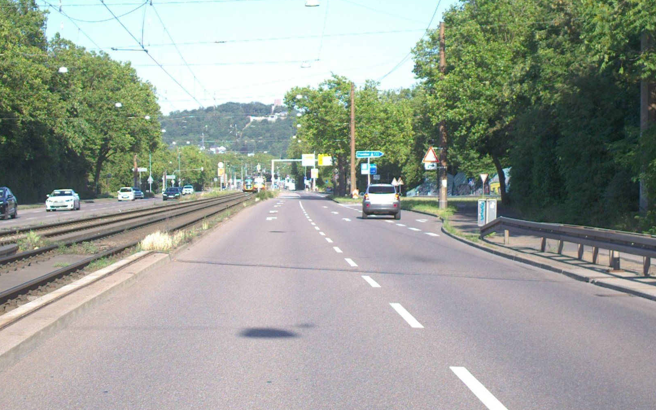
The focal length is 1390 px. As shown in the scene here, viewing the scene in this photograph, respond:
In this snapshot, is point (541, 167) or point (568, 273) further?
point (541, 167)

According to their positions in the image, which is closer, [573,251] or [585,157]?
[573,251]

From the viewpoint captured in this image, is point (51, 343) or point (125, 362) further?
point (51, 343)

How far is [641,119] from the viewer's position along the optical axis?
39.8 metres

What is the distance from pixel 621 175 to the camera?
41250 millimetres

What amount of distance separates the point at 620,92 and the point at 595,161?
2233mm

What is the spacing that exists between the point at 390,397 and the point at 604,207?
33382mm

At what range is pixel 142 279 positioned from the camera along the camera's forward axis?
19819 mm

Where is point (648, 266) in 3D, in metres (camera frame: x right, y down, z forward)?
(5.80, 1.11, 25.39)

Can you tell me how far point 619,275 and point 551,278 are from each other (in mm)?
1225

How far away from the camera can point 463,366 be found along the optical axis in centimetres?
1162

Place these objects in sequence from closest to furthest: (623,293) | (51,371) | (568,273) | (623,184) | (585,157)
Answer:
1. (51,371)
2. (623,293)
3. (568,273)
4. (623,184)
5. (585,157)

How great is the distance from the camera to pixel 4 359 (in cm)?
1030

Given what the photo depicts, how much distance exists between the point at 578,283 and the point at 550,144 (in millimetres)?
32971

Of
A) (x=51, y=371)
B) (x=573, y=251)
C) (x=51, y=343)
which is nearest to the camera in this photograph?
(x=51, y=371)

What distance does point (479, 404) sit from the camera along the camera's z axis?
379 inches

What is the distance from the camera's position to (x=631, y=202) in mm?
39366

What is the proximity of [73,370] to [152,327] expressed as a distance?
325 centimetres

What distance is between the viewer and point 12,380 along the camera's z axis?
33.3ft

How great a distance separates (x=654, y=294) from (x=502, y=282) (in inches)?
144

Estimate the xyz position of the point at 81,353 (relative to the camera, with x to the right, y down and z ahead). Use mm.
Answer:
(-2105, 1255, 11877)

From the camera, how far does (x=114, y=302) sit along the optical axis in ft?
54.6

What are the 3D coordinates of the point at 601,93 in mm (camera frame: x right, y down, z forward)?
(8093, -3290, 41338)
